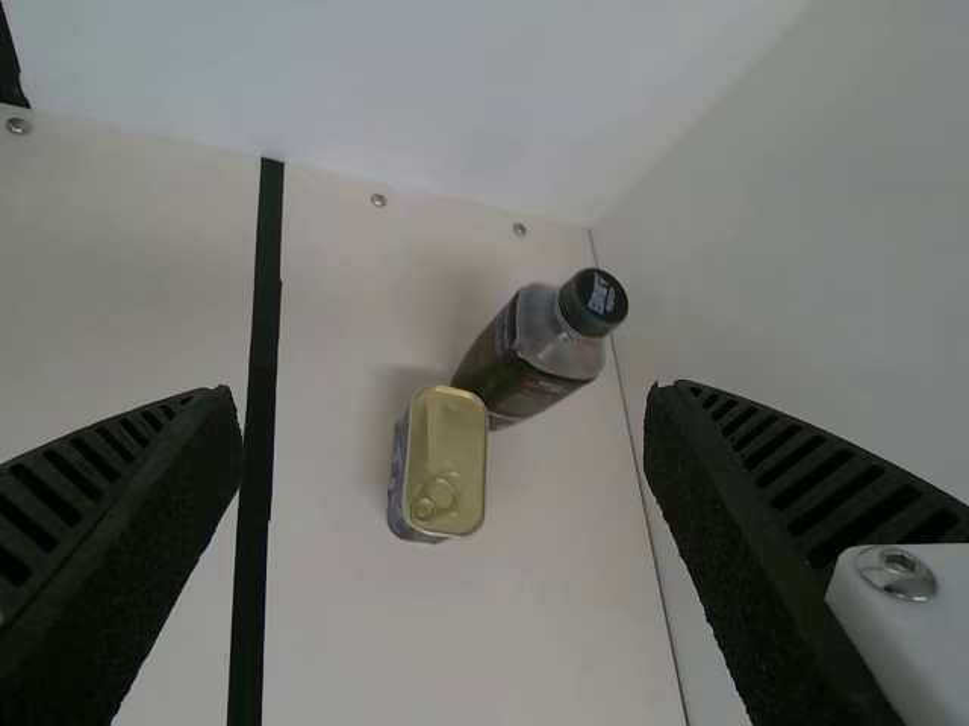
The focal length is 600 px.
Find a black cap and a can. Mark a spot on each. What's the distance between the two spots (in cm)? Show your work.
Black cap: at (594, 303), depth ≈ 34.4 cm
Can: at (435, 495), depth ≈ 38.2 cm
Gap in the image plane ≈ 15.2 cm
Depth gap = 38.2 − 34.4 = 3.8 cm
Distance = √(gap in the image plane² + depth gap²) = √(15.2² + 3.8²) = 15.7 cm
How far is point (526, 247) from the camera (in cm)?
57.4
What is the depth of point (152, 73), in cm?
40.6
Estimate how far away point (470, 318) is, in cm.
50.9
